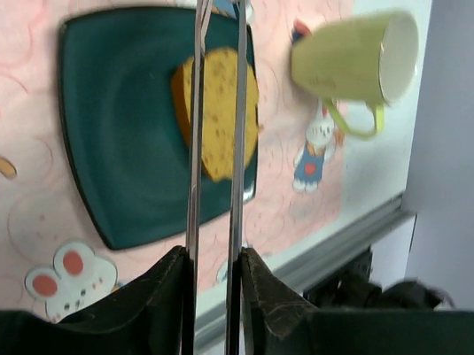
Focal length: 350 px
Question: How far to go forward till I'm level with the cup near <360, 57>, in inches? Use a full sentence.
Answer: The axial distance from the jaws to the cup near <360, 57> is 9.0 inches.

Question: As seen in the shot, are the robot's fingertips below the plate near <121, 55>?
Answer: Yes.

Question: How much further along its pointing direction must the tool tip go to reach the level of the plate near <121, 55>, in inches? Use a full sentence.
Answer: For the fingertips to be even with the plate near <121, 55>, the arm must advance 6.3 inches.

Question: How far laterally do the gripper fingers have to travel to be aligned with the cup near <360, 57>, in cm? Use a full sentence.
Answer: Lining my fingers up with the cup near <360, 57> takes a sideways move of 12.5 centimeters right.

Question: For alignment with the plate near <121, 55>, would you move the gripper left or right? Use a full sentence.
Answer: Relative to my fingers, the plate near <121, 55> is on my left.

